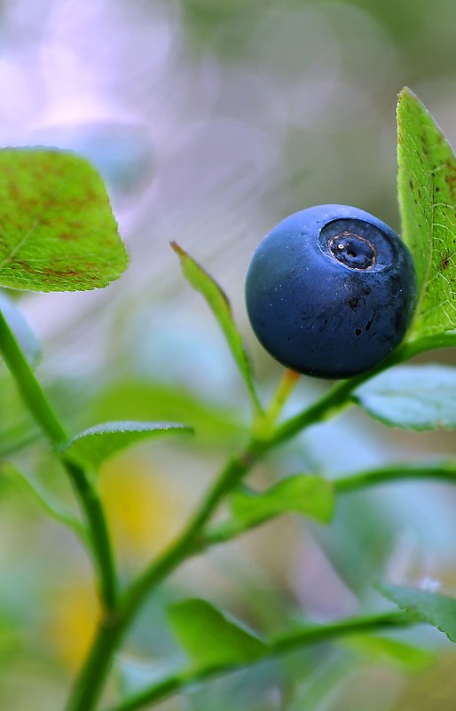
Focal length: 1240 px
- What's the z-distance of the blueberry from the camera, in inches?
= 2.1
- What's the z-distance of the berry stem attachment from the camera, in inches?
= 2.4
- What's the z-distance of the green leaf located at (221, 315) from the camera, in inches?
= 2.3
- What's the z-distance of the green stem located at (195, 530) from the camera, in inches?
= 2.5
